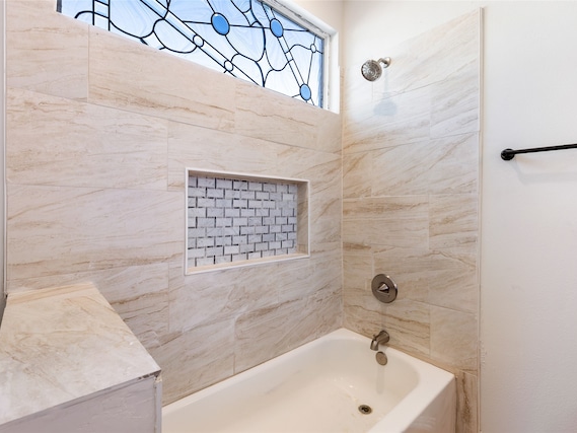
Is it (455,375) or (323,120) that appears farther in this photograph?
(323,120)

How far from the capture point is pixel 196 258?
1389 millimetres

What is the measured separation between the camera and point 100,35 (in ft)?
3.52

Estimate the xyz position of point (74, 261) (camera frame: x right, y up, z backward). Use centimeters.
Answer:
(-73, -15, -104)

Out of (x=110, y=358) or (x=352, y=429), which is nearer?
(x=110, y=358)

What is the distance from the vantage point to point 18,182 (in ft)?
3.12

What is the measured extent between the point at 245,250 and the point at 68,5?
1209mm

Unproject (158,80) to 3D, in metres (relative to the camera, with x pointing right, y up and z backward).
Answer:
(-0.52, 0.54, -1.20)

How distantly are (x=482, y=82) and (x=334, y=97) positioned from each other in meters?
0.84

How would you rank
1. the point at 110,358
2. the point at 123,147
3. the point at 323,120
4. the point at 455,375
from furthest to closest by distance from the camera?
the point at 323,120 > the point at 455,375 > the point at 123,147 > the point at 110,358

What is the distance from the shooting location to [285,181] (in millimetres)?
1652

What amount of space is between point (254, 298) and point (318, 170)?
82 centimetres

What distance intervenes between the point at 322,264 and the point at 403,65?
3.99ft

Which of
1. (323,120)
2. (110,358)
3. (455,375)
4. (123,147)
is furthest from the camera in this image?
(323,120)

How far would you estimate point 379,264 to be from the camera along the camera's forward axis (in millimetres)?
1720

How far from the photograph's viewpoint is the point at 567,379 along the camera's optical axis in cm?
113

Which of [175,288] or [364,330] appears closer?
[175,288]

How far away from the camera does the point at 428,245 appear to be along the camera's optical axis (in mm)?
1513

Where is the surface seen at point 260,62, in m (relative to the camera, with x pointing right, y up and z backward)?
(-0.15, 0.85, -1.63)

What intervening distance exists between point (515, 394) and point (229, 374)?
1.28 m

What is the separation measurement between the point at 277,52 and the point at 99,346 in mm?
1666

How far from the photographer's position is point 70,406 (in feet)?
1.45

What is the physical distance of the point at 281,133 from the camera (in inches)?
62.3
